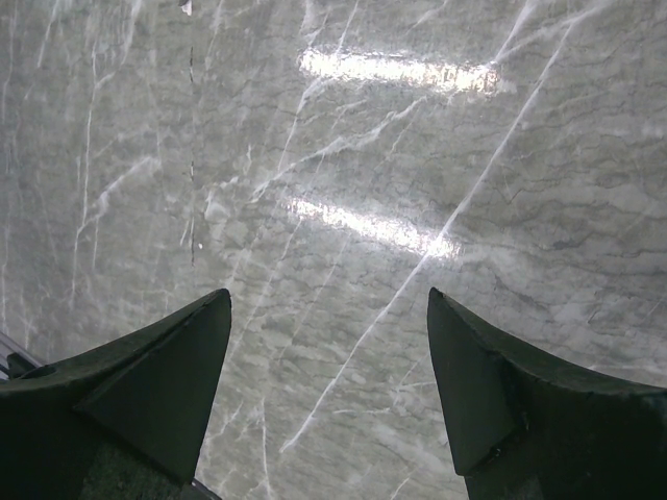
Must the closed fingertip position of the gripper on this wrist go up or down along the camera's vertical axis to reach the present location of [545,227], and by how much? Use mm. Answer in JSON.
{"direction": "up", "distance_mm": 28}

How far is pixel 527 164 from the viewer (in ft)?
0.596

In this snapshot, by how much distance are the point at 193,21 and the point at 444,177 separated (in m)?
0.189

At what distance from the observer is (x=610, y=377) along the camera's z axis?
7.5cm

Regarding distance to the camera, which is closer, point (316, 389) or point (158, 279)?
point (316, 389)

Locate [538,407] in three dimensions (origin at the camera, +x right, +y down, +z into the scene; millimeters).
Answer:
(31, 25, 64)

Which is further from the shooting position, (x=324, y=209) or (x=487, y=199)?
(x=324, y=209)

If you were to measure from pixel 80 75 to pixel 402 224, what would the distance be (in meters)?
0.297

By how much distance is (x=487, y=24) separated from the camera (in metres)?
0.175

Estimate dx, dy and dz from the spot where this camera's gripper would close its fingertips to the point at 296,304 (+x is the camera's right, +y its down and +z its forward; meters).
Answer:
(-0.025, 0.019, 0.125)

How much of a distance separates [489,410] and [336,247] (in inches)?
6.63

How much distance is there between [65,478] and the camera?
0.065 meters

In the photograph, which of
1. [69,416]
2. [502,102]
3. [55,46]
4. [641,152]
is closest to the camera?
[69,416]

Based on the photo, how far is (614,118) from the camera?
6.36 inches

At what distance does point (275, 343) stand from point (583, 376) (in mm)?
244

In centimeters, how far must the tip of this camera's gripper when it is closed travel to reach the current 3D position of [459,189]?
9.3

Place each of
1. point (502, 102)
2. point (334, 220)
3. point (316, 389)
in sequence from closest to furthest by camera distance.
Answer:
1. point (502, 102)
2. point (334, 220)
3. point (316, 389)

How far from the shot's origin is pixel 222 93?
0.259 m

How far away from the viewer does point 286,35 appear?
226 millimetres

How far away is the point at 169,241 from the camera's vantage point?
0.326m

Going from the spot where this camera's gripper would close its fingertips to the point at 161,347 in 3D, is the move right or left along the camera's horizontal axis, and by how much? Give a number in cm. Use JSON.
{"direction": "left", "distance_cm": 3.6}

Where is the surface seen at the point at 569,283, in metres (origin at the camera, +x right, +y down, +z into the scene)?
(0.104, 0.016, 0.186)

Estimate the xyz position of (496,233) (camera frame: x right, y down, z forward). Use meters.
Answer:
(0.074, -0.007, 0.197)

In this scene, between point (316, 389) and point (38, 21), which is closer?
point (316, 389)

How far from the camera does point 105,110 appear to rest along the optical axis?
0.325 m

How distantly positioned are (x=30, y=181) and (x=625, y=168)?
50.5cm

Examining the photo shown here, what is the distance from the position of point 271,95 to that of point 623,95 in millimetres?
175
